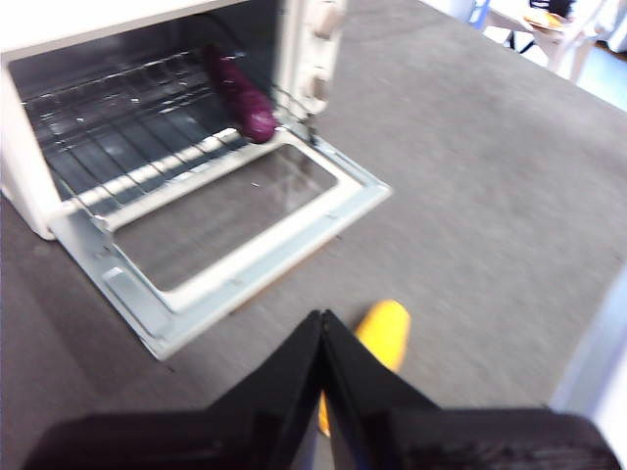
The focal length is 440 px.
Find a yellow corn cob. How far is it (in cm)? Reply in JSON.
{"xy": [382, 332], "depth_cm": 37.9}
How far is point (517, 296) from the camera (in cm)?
47.5
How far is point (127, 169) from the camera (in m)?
0.46
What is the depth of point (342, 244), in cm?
48.2
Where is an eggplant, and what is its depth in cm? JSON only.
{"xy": [249, 107], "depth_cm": 44.0}
